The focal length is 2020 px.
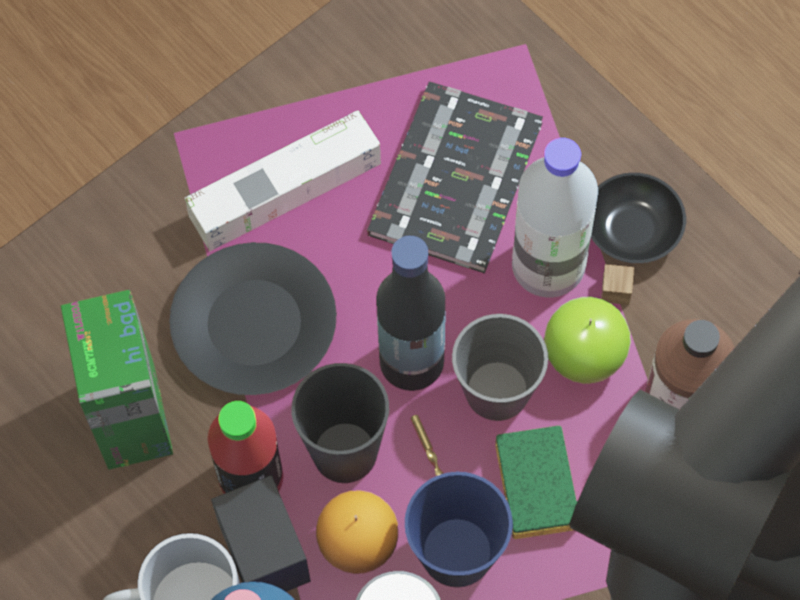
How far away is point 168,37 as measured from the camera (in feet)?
9.991

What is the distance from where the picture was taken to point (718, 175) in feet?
9.636

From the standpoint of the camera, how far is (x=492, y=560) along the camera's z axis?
1697 millimetres

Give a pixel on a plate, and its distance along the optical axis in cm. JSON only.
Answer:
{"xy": [253, 318], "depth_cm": 187.9}

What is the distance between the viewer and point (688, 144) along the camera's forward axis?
2959 mm

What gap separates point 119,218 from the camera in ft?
6.328

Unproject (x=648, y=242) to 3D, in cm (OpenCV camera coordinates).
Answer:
(23.4, -5.4, 190.6)

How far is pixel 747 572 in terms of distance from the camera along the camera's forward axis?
159.6cm

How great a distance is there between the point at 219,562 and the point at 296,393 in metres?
0.166

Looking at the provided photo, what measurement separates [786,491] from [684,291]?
1.515ft

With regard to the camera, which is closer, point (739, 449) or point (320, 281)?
point (739, 449)

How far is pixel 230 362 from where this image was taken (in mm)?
1860

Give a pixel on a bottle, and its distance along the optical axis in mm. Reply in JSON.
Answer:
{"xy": [411, 319], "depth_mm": 1716}

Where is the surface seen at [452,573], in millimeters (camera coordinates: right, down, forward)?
(44, 229, 1693)

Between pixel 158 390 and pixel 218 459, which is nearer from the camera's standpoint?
pixel 218 459

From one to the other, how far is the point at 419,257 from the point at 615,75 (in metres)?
1.423

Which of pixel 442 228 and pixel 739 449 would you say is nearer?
pixel 739 449

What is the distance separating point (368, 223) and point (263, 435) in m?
0.297

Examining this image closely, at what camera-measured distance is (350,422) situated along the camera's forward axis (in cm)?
183.2
